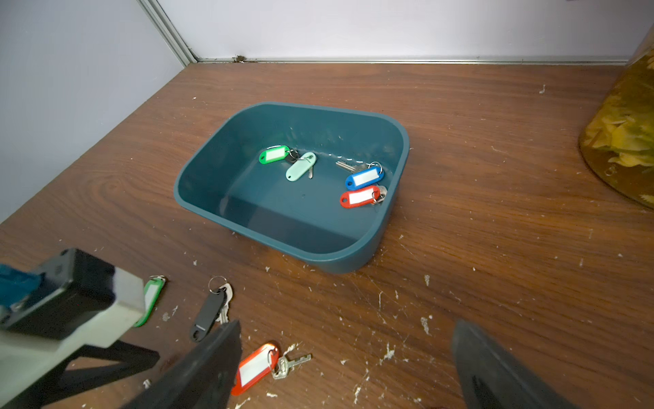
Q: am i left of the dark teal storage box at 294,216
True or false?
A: False.
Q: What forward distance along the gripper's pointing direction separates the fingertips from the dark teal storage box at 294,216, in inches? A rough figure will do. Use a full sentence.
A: Along where the gripper points, the separation between its tips and the dark teal storage box at 294,216 is 8 in.
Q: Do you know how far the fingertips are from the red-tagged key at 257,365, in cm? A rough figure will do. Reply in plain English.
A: Straight-line range from the fingertips to the red-tagged key at 257,365: 15 cm.
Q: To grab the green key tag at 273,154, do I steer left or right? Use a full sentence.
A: For alignment with the green key tag at 273,154, the direction of travel is left.
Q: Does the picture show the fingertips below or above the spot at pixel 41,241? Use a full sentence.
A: The fingertips appear below the spot at pixel 41,241 in the picture.
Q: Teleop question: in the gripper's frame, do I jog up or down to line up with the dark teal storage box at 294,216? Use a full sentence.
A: In gripper coordinates, the vertical direction toward the dark teal storage box at 294,216 is down.
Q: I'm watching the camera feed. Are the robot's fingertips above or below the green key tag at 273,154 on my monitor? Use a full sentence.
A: The robot's fingertips appear below the green key tag at 273,154 in the shot.
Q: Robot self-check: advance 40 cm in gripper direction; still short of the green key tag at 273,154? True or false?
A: False.
